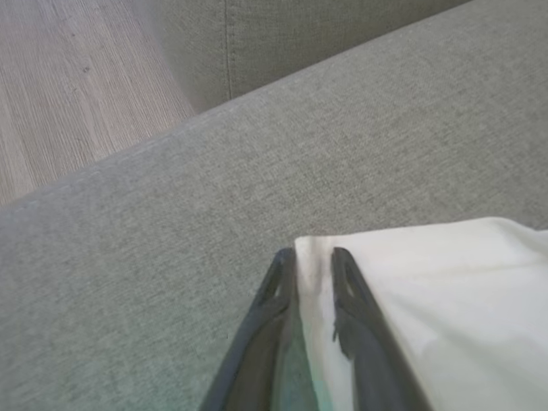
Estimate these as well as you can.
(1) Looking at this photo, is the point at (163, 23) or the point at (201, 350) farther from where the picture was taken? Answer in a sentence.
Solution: Of the point at (163, 23) and the point at (201, 350), the one with the larger depth is the point at (163, 23).
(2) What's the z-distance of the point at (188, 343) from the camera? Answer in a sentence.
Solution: The point at (188, 343) has a depth from the camera of 10 centimetres.
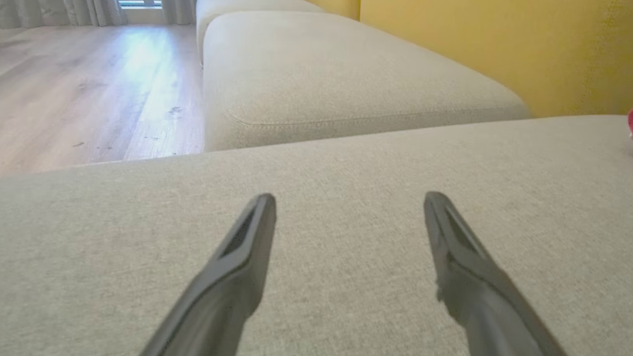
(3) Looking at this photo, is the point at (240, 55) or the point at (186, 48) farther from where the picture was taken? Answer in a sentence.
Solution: Of the point at (240, 55) and the point at (186, 48), the one with the larger depth is the point at (186, 48).
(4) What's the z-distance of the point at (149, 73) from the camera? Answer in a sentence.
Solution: The point at (149, 73) has a depth from the camera of 191 centimetres.
